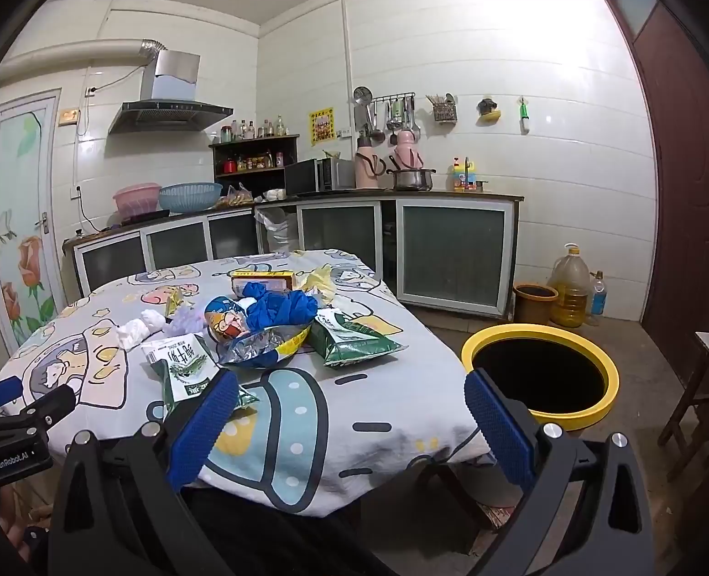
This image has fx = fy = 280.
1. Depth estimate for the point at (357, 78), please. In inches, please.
71.3 inches.
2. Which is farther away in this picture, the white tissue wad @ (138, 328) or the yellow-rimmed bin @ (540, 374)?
The yellow-rimmed bin.
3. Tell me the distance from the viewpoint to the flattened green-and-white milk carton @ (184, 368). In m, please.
0.240 meters.
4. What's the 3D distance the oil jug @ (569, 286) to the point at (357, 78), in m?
2.168 meters.
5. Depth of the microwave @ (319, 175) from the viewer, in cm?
183.2 centimeters.
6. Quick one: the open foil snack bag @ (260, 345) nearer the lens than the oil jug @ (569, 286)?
Yes.
